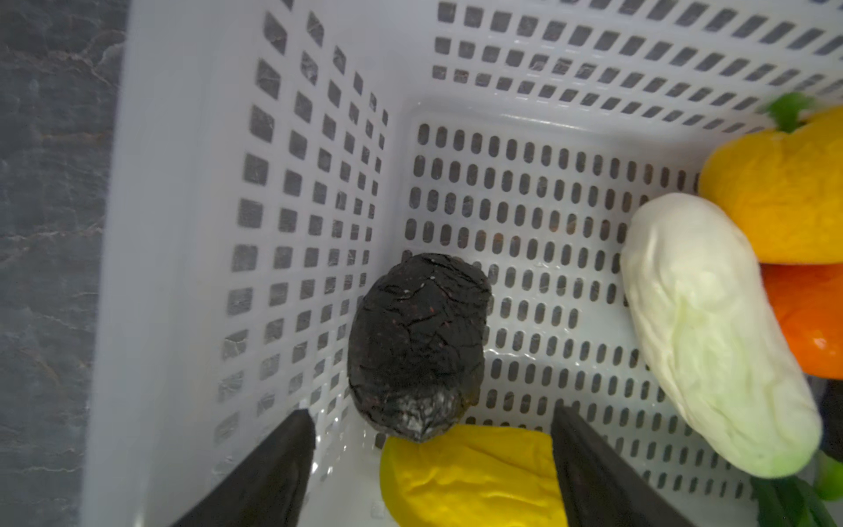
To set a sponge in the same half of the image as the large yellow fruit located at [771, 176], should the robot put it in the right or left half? right
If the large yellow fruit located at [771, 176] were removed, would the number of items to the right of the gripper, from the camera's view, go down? yes
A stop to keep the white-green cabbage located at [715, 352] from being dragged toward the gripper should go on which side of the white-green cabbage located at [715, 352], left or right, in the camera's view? left
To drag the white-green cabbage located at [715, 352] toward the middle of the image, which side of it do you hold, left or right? left
